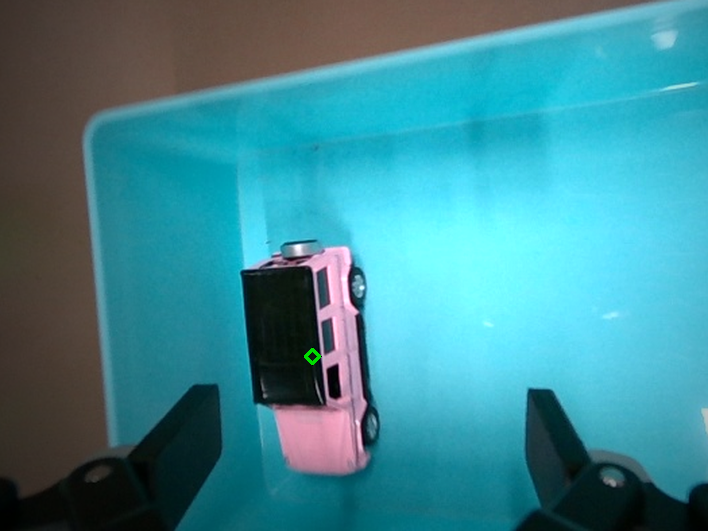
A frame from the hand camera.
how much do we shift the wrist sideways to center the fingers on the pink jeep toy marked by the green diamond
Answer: Left 3.8 centimetres
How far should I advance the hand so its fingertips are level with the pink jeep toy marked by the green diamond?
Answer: 9.1 centimetres
